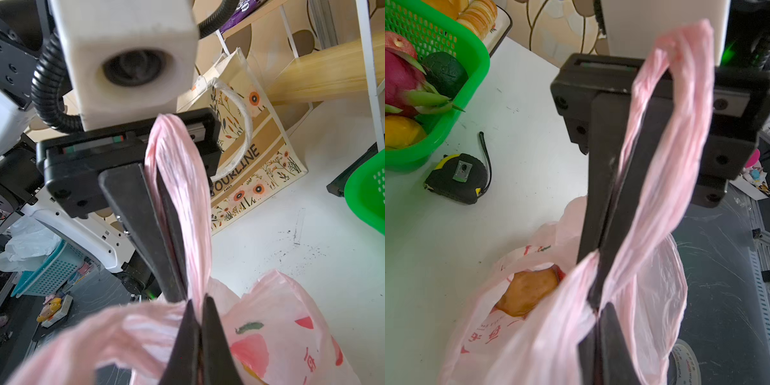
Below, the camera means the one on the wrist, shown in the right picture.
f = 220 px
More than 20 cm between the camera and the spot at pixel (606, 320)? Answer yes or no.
No

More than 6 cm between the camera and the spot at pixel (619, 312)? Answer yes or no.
Yes

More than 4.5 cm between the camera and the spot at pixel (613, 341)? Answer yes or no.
Yes

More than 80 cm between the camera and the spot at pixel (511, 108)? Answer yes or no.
No

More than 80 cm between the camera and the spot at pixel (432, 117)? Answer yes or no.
No

